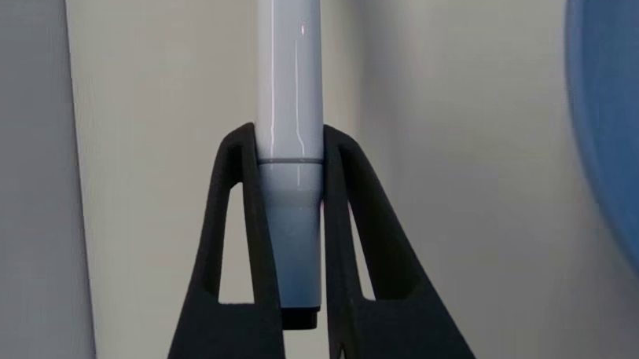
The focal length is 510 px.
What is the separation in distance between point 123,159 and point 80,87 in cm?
4.8

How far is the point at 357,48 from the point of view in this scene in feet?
0.572

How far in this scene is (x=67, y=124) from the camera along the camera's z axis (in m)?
0.259

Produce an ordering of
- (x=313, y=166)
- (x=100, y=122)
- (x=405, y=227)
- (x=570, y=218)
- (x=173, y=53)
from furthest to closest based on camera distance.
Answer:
(x=100, y=122)
(x=173, y=53)
(x=405, y=227)
(x=570, y=218)
(x=313, y=166)

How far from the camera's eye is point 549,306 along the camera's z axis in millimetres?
166

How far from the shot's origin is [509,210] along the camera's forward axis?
0.163 meters

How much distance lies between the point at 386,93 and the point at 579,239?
0.071 metres

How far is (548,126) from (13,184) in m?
0.236

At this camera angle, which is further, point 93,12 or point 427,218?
point 93,12

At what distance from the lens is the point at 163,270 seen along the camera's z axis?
0.268 meters

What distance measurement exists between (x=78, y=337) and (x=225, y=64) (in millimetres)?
205

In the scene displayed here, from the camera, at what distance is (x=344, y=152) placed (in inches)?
4.48

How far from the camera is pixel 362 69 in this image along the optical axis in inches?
6.92

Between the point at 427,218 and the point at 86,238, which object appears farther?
the point at 86,238

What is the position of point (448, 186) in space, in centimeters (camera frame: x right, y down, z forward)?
(4.1, 0.2, 17.1)

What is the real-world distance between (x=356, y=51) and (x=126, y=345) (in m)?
0.241

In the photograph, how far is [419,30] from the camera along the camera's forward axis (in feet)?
0.531

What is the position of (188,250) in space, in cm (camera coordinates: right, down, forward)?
(-6.7, 3.6, 25.2)

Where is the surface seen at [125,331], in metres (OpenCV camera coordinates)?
(-0.122, 0.095, 0.307)

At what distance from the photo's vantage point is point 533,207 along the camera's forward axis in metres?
0.159

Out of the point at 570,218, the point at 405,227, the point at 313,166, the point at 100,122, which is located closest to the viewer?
the point at 313,166

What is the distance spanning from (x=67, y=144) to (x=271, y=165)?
198mm

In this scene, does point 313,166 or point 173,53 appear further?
point 173,53
